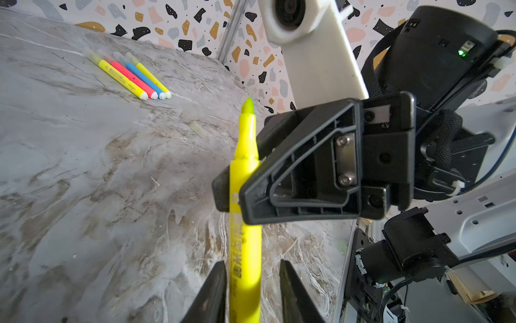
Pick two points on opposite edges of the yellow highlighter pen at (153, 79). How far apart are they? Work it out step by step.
Physical size ≈ 13.4 cm
Endpoints: (126, 53), (171, 97)
Apparent size = √((171 − 126)² + (97 − 53)²) = 63 px
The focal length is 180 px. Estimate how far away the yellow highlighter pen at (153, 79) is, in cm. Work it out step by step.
Distance from the camera = focal length × physical size / apparent size = 180 × 13.4 / 63 = 38.3 cm
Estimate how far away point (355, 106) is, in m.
0.102
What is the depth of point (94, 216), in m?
0.196
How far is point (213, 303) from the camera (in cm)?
6.7
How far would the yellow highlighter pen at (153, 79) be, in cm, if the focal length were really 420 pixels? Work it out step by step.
Distance from the camera = focal length × physical size / apparent size = 420 × 13.4 / 63 = 89.3 cm
